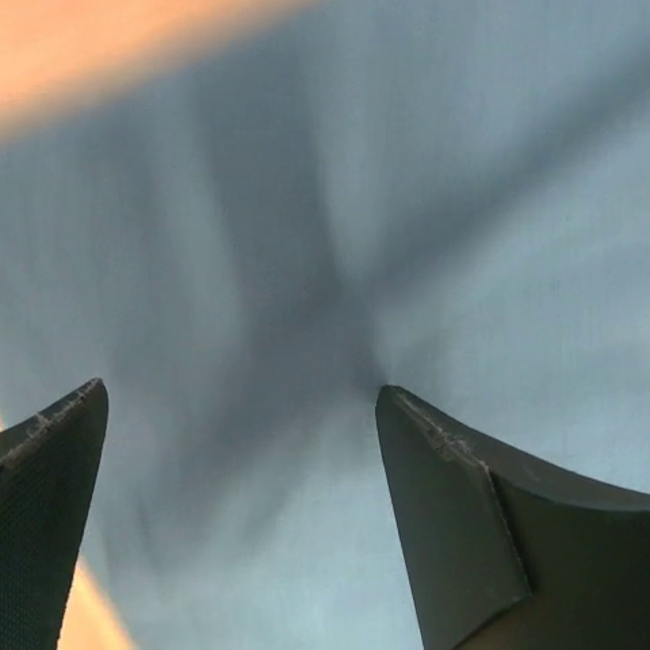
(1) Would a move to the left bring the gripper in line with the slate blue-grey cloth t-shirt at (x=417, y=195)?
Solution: nope
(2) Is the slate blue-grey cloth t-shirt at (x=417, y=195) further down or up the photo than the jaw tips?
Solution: The slate blue-grey cloth t-shirt at (x=417, y=195) is further up in the photo.
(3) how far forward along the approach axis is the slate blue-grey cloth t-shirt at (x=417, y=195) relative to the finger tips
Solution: Still 35 millimeters.
